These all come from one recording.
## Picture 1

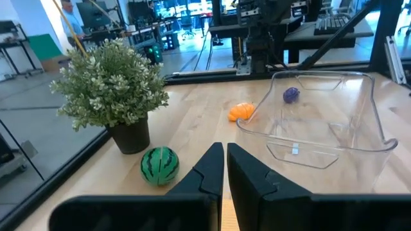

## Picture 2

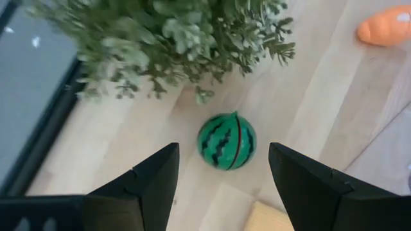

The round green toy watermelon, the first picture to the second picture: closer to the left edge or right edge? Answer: right edge
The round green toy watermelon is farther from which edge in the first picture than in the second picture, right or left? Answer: right
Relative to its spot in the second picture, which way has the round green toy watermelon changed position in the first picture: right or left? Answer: left
